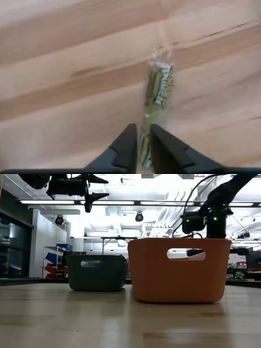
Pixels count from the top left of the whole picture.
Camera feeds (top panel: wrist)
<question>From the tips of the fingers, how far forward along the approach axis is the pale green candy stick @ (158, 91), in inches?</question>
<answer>2.0 inches.</answer>
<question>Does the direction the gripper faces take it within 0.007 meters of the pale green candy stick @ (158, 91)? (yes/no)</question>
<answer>No.</answer>
